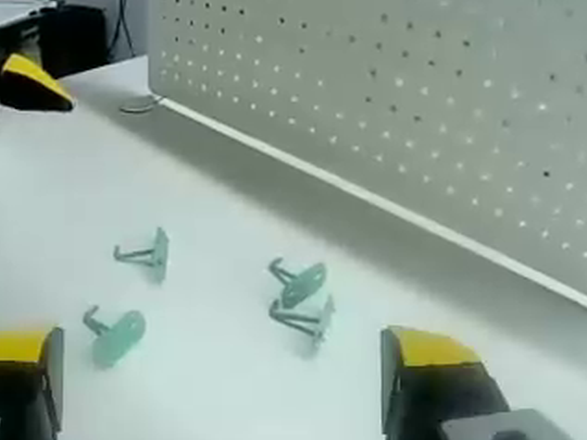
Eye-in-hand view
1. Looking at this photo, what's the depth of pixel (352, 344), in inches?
Looks like 10.4 inches.
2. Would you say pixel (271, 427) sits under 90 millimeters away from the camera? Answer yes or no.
No
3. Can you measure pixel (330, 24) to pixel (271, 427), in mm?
My estimate is 325 millimeters.
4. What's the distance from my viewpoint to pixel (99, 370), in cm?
21.0 centimeters from the camera.
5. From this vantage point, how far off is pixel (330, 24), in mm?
Maybe 327 millimeters.
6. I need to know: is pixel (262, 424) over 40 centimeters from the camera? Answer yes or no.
No
